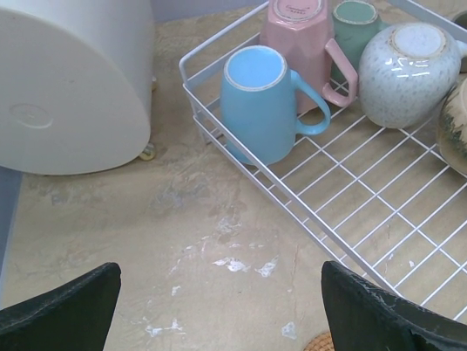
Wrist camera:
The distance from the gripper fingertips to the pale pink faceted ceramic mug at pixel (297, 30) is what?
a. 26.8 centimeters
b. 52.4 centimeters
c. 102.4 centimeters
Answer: a.
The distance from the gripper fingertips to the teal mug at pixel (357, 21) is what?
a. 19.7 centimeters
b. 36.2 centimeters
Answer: b.
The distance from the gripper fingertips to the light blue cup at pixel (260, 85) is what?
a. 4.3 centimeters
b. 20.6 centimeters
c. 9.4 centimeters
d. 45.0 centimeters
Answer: b.
